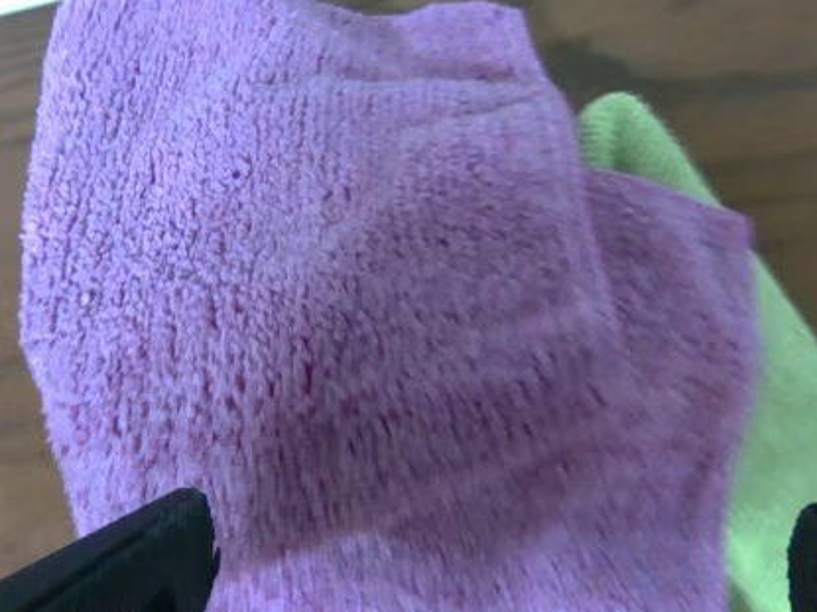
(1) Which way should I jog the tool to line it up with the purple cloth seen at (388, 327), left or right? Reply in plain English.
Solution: For the purple cloth seen at (388, 327), it's left.
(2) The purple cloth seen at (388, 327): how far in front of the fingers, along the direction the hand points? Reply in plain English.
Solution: Looks like 4.5 cm.
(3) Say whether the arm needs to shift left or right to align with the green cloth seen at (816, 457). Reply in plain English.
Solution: From what I can see, right.
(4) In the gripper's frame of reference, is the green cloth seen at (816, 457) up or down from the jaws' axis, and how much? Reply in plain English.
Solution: Move 2.0 cm down.
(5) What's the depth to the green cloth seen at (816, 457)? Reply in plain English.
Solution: Depth: 14.8 cm.
